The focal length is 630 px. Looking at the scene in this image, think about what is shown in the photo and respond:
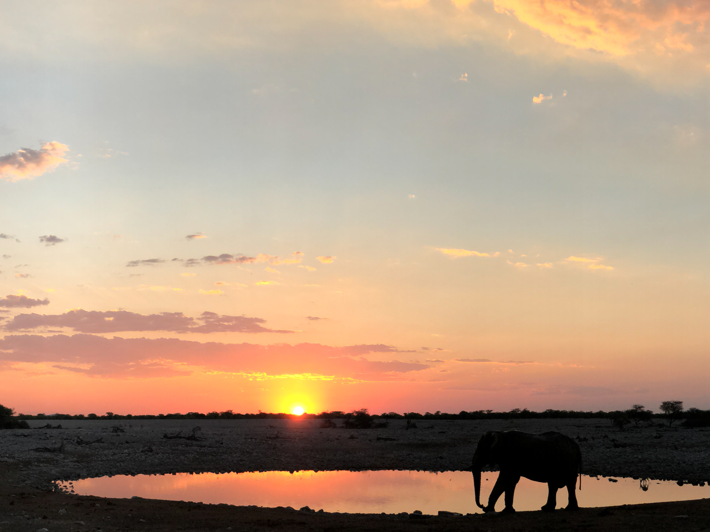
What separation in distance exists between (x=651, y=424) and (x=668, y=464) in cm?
4380

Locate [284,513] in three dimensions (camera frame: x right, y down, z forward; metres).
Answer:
(-2.12, 7.45, 18.96)

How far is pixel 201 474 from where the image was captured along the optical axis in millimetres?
33074

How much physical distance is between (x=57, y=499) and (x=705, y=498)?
2086 cm

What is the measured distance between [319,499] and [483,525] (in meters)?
10.3

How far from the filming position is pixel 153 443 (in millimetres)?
45439

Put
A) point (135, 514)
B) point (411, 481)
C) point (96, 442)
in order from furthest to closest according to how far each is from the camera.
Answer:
point (96, 442) > point (411, 481) > point (135, 514)

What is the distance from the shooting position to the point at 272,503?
23674 millimetres

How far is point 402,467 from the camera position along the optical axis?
3620 cm

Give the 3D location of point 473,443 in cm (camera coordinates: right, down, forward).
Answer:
(869, 1307, 4648)

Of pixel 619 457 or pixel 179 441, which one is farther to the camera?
pixel 179 441

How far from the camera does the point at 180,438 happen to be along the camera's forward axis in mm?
48655

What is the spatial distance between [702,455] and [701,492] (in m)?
10.7

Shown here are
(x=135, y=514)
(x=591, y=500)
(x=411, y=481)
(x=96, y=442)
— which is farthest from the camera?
(x=96, y=442)

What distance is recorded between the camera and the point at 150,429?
77451 millimetres

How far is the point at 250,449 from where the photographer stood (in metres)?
43.3

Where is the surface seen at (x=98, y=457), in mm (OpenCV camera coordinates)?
(-15090, 11254, 37110)

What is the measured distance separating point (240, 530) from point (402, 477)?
57.1 ft

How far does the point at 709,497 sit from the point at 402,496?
37.2 feet

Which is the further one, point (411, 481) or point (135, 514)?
point (411, 481)

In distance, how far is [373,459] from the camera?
1528 inches

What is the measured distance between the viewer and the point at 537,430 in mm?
70869

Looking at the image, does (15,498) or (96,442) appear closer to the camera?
(15,498)
